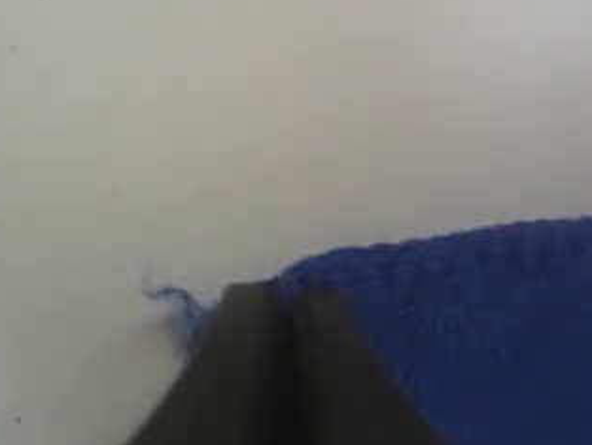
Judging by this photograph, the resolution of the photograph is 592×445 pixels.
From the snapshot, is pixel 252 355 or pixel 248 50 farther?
pixel 248 50

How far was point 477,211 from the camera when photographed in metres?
0.181

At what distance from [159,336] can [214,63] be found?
0.177 feet

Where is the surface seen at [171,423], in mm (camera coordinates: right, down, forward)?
(-11, 18, 85)

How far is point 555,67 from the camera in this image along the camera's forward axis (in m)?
0.196

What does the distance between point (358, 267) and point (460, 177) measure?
31 millimetres

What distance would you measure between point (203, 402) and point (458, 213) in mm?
101

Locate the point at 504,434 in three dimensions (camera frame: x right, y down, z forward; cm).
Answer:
(3.5, 3.5, 16.4)

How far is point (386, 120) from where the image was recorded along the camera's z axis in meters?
0.184

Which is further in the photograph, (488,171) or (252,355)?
(488,171)

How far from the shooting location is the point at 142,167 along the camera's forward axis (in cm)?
17.0

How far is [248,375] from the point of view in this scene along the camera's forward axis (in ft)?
0.309

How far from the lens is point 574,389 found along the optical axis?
0.168 metres

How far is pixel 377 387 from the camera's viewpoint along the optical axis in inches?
3.70

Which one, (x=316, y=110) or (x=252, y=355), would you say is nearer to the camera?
(x=252, y=355)

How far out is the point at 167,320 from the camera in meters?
0.162

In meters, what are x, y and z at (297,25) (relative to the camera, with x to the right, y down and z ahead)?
(0.000, -0.040, 0.187)

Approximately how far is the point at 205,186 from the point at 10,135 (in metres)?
0.036

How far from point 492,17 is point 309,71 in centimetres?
4.4

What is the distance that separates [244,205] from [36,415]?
0.050 meters

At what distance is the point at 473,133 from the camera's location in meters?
0.187
